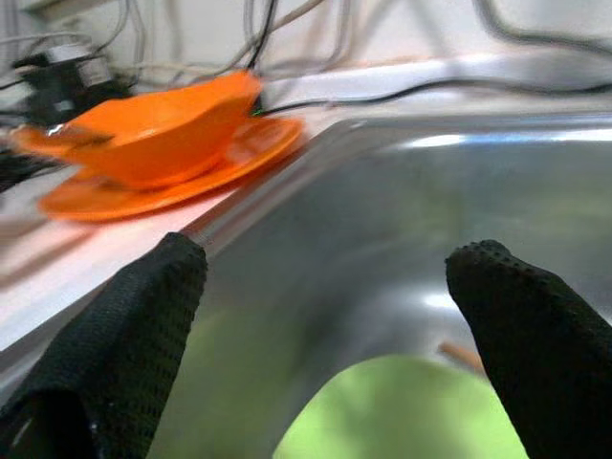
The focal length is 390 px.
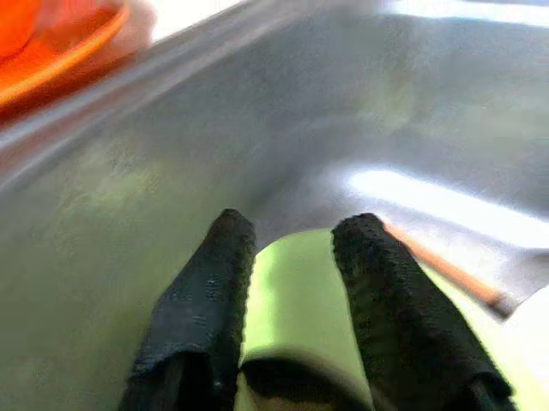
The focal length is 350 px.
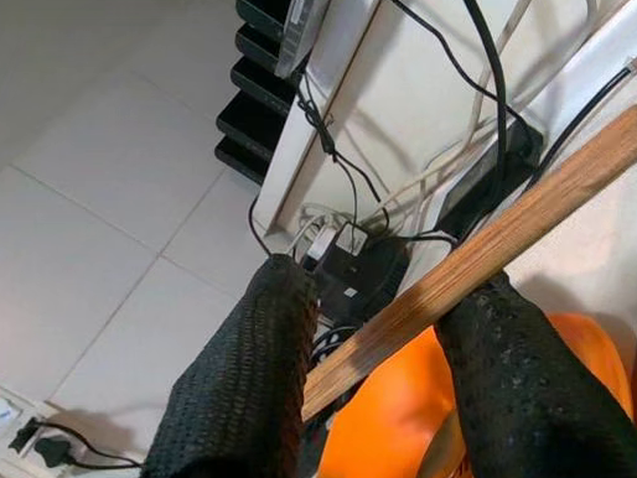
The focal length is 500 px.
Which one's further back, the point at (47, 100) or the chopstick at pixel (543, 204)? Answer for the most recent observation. point at (47, 100)
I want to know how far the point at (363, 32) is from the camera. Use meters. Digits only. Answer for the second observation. 0.247
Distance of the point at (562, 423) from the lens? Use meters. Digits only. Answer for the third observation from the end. 0.065
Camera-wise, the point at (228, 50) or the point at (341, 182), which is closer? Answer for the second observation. point at (228, 50)
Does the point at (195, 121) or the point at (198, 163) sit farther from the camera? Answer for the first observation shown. point at (198, 163)
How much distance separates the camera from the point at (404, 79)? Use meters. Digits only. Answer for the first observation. 0.391
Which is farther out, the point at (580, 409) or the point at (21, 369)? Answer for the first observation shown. point at (21, 369)
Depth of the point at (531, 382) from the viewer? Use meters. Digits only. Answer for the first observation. 0.072
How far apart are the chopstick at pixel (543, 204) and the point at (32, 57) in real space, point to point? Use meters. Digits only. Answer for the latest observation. 1.046
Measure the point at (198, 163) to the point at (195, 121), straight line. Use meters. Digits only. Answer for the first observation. 0.053
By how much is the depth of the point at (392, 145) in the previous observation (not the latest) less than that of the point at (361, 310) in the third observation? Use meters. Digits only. 0.367
